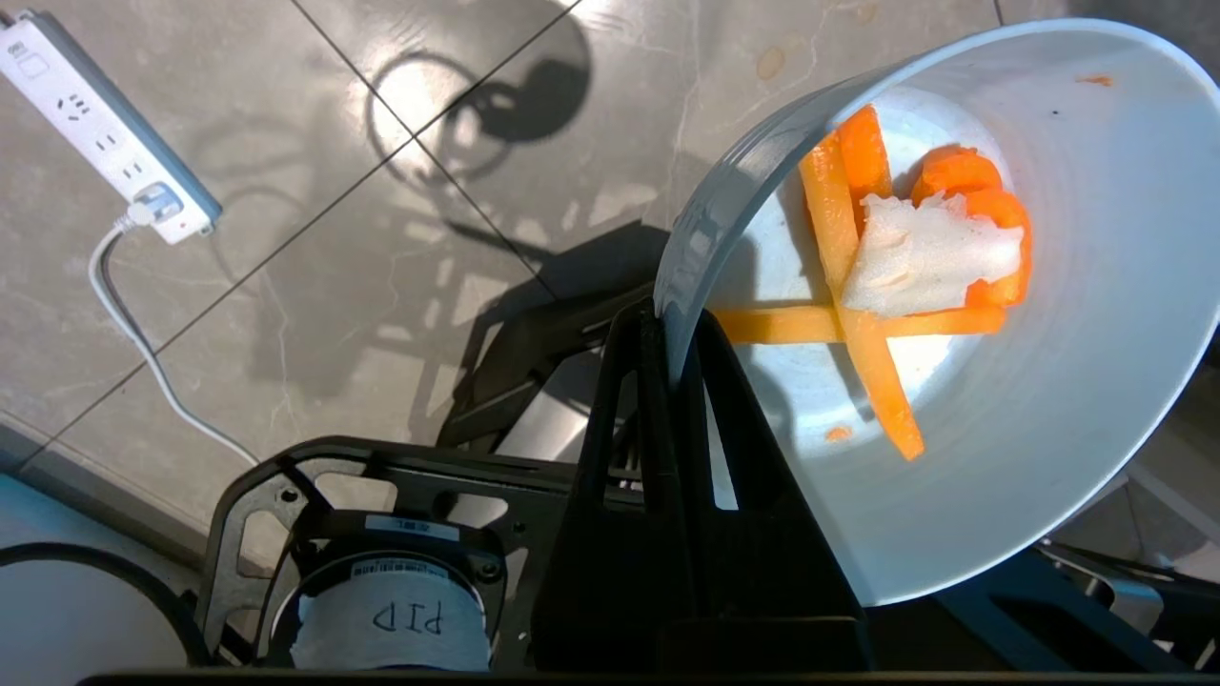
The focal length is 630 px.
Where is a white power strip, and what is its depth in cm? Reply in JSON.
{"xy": [105, 125], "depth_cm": 58.2}
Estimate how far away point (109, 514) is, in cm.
84.1
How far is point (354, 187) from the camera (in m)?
0.675
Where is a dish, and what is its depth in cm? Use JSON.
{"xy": [1049, 400], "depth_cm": 13.6}
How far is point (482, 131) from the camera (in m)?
0.667
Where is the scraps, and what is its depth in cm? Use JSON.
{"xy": [905, 258], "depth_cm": 12.0}
